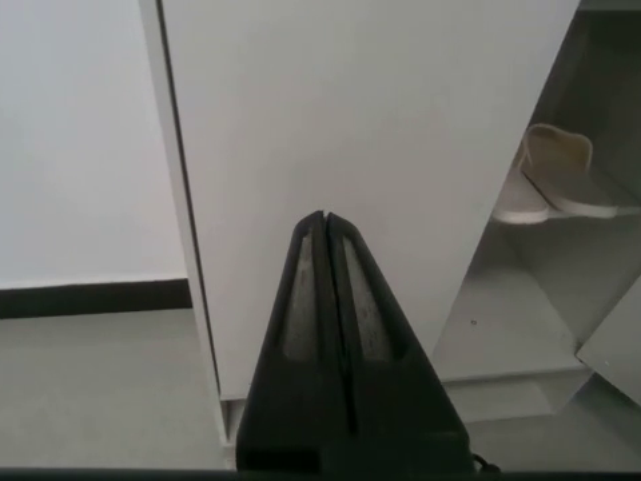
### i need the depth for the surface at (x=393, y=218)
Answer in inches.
It's roughly 14.3in from the lens.

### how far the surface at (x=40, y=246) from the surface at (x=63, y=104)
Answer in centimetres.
Around 26.3cm, point to point.

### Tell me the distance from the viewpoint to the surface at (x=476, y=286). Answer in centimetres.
Its depth is about 72.6cm.

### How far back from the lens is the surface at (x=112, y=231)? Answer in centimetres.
Approximately 68.6cm.

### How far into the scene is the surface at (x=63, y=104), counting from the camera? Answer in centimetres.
Estimated at 54.3cm.

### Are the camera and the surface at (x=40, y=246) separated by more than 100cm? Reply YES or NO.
NO

